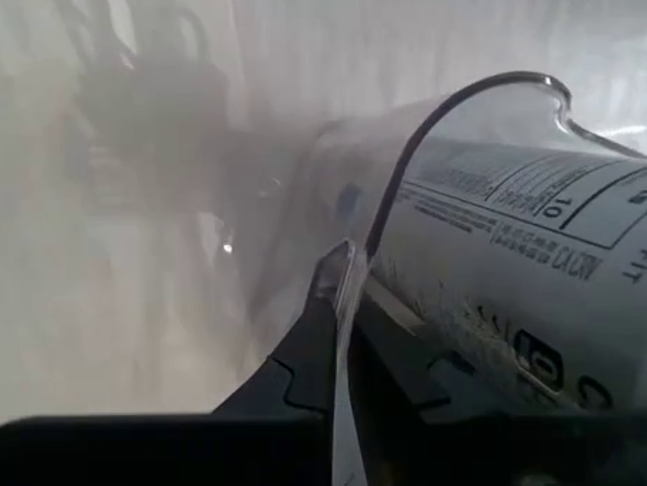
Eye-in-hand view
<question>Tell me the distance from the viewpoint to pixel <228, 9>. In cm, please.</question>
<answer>18.1</answer>
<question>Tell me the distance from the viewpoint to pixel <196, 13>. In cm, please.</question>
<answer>17.8</answer>
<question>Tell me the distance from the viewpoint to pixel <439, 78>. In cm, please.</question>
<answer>21.6</answer>
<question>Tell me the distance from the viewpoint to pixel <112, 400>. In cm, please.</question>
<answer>21.4</answer>
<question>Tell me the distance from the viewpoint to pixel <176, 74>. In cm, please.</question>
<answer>18.2</answer>
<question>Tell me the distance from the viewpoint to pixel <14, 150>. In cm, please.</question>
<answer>17.2</answer>
